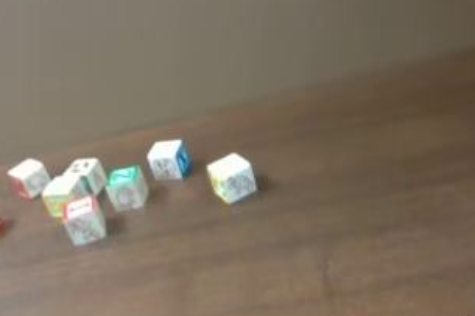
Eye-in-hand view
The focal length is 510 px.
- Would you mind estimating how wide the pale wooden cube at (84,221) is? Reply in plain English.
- I'd put it at 3.3cm.
